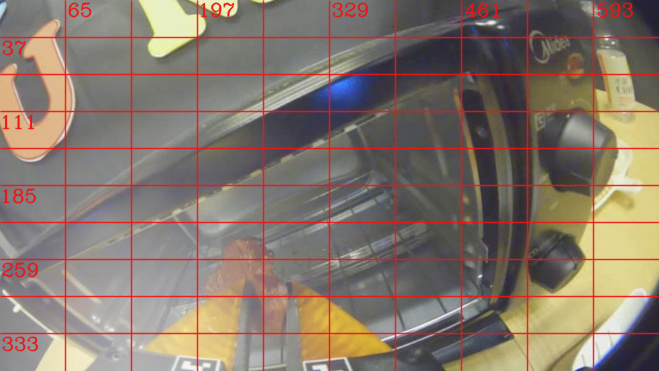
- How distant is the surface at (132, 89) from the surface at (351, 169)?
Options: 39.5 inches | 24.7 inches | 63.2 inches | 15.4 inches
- 15.4 inches
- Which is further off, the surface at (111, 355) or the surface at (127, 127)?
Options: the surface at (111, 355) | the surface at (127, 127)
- the surface at (127, 127)
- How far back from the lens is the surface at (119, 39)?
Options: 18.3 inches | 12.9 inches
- 12.9 inches
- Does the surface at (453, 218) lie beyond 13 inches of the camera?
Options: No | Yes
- No
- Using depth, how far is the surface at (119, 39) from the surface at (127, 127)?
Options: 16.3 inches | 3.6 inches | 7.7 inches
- 7.7 inches
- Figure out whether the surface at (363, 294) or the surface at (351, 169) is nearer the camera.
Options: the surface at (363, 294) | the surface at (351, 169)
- the surface at (363, 294)
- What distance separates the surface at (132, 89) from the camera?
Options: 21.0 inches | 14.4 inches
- 14.4 inches
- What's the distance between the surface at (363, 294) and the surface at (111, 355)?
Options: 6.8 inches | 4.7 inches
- 6.8 inches
